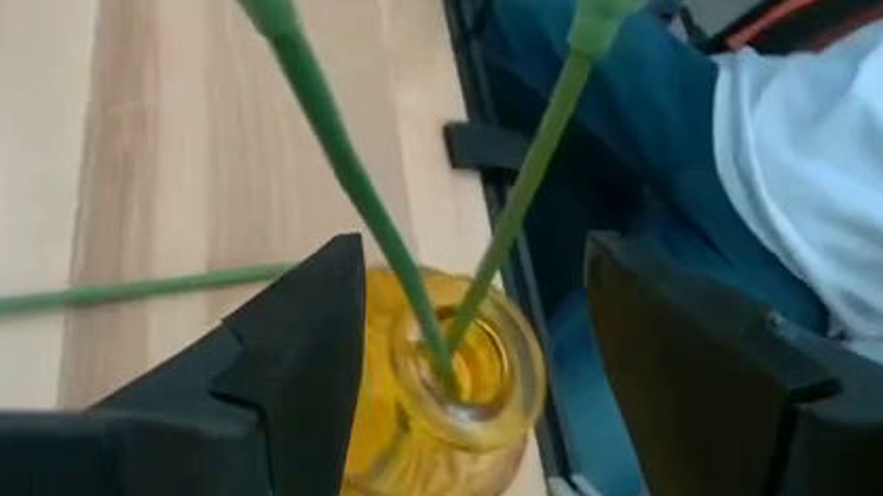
Input: Along the approach axis only, how far from the fingertips to the yellow vase (cm)? A rough figure will do. Reply in plain English.
Output: About 4 cm along the axis.
Input: Operator here: in the gripper camera, should I jog up or down to aim at the yellow vase? Reply in plain English.
Output: It's down.
